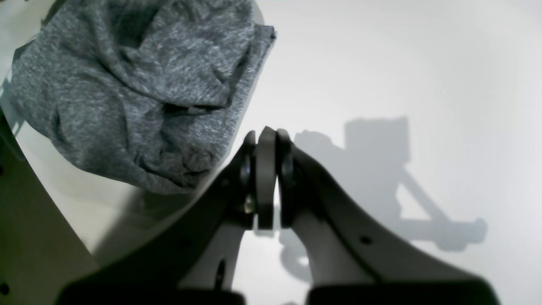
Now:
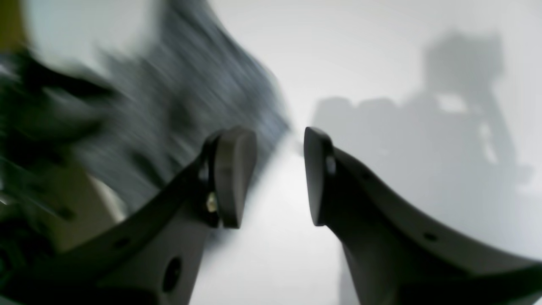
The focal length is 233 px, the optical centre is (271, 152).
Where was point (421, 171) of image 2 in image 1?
[410, 47]
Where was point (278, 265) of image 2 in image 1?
hidden
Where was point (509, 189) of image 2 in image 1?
[487, 43]
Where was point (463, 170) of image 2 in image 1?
[445, 37]
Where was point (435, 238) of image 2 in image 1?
on the gripper
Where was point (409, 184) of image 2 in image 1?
[403, 61]
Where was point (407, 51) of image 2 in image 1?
out of view
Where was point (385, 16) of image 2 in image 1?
out of view
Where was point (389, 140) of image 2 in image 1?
[373, 29]
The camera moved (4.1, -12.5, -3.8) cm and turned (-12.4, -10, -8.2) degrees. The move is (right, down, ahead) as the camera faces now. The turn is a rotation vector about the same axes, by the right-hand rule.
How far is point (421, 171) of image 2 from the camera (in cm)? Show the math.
In image 1: (410, 47)
Lens distortion: small
Without the rotation = (410, 47) rotated by (12.4, 10, 8.2) degrees = (521, -12)
Disparity in y = -12 - 171 = -183 px
Pixels from centre = -12 - 152 = -164 px
Depth = (focal length * move down - pixels from centre * move ahead) / disparity = (233 * (-12.5) - (-164) * (-3.8)) / (-183) = (-2912.5 - 623.2) / (-183) = -3535.7 / (-183) = 19.3 cm
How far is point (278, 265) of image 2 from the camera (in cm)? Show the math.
In image 1: hidden, so can't triangulate
Estimated depth ~ 23.2 cm
